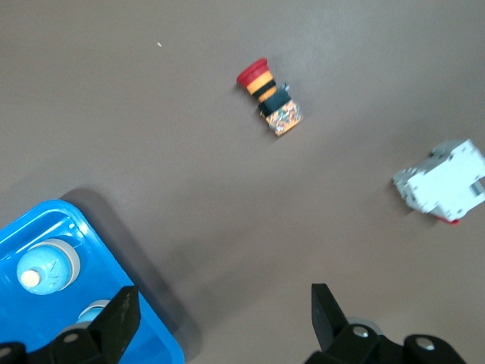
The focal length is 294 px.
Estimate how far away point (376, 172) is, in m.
0.34
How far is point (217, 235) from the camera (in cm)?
35.9
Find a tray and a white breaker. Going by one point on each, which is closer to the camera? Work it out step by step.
Tray: at (99, 257), depth: about 36.5 cm
White breaker: at (443, 183), depth: about 30.6 cm
Depths: 30.6 < 36.5
Closer: white breaker
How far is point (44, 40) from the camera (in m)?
0.33
